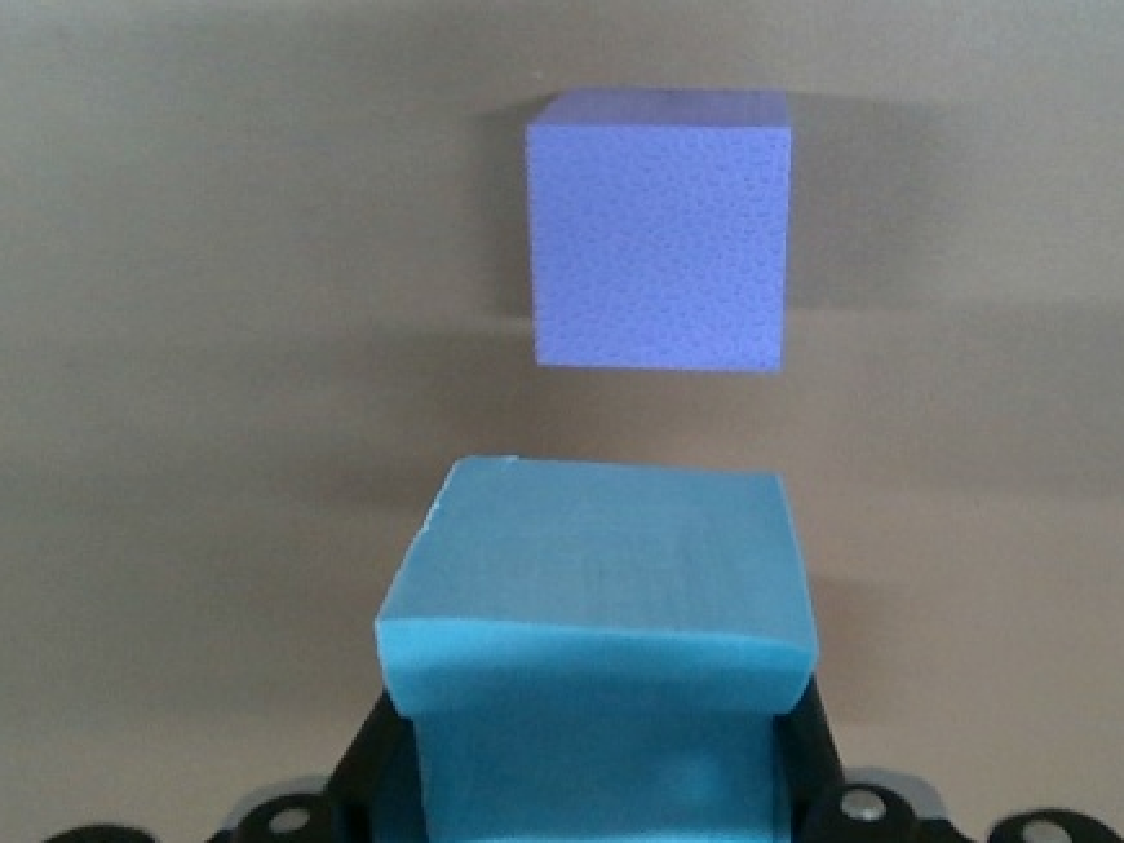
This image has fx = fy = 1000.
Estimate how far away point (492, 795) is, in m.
0.144
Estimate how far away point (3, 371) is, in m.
0.340
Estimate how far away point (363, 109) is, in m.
0.294
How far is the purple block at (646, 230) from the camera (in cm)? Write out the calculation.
Real size ≈ 6.2 cm
Edge pixels: (528, 230), (789, 230)
Size in the image = 789 - 528 = 261 px
Depth = focal length * real size / size in the image = 1000 * 6.2 / 261 = 23.8 cm
